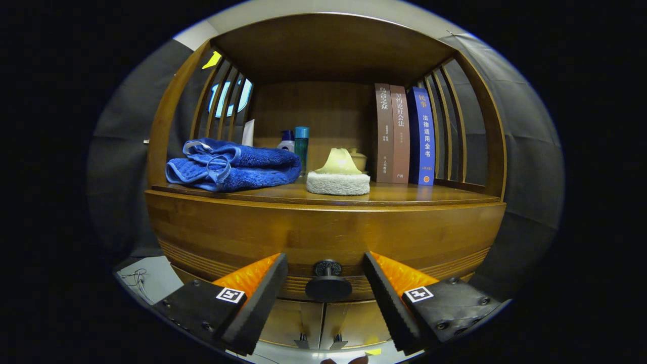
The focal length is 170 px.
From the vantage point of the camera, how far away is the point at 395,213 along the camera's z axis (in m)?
0.13

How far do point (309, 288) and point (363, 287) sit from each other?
65 millimetres

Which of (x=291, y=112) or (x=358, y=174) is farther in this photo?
(x=291, y=112)

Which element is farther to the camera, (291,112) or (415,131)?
(291,112)

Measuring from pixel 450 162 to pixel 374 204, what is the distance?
0.28 m

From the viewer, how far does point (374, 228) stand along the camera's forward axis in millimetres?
136

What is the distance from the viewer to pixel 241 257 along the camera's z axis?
13.8 centimetres

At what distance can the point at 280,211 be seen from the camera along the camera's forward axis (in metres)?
0.13

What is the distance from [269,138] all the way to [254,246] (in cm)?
40.9

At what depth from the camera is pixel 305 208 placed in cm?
13.7

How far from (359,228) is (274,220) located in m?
0.07

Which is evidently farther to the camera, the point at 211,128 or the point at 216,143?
the point at 211,128

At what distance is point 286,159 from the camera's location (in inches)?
9.78

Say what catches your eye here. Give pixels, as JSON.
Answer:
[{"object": "countertop", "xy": [404, 194]}, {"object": "folded blue towel", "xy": [233, 164]}]

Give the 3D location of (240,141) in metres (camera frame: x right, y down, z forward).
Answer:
(-0.240, -0.151, 0.395)

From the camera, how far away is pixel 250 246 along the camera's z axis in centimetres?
13.7

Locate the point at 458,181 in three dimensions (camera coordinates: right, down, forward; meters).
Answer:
(0.265, -0.018, 0.257)

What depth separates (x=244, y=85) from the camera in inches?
14.54
